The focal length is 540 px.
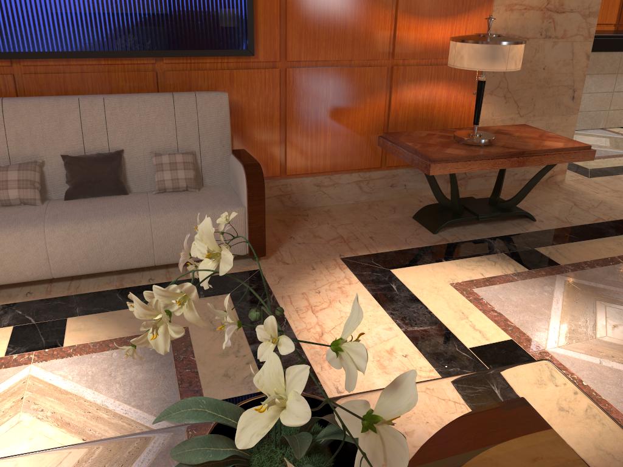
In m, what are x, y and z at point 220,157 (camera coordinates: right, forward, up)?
(-0.57, 3.36, 0.34)

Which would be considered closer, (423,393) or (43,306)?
(423,393)

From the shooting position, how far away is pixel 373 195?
14.0 ft

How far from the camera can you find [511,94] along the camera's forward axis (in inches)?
171

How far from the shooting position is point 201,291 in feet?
9.56

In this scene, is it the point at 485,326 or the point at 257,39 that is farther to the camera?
the point at 257,39

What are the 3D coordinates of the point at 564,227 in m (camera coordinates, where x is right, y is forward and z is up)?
(1.81, 3.84, -0.11)

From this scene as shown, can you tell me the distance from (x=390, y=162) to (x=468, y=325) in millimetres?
1768

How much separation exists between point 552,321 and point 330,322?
1.12 meters

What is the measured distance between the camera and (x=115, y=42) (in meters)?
3.18

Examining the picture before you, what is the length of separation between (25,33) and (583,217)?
390cm

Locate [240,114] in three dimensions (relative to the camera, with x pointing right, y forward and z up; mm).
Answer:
(-482, 3633, 656)

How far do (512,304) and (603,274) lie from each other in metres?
0.76

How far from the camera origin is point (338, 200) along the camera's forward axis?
4170 millimetres

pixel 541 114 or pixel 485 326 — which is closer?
pixel 485 326

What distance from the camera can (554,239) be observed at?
3.65 meters

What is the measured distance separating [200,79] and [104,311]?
158cm

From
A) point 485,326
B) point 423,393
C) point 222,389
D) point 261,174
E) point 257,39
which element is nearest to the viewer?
point 423,393

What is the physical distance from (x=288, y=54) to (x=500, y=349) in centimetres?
226

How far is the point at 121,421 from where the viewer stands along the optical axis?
6.63ft

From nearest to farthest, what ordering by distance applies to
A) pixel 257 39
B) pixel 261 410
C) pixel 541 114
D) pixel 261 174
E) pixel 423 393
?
pixel 261 410 → pixel 423 393 → pixel 261 174 → pixel 257 39 → pixel 541 114

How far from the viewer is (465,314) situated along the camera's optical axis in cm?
276

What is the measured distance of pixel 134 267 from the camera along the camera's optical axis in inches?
119
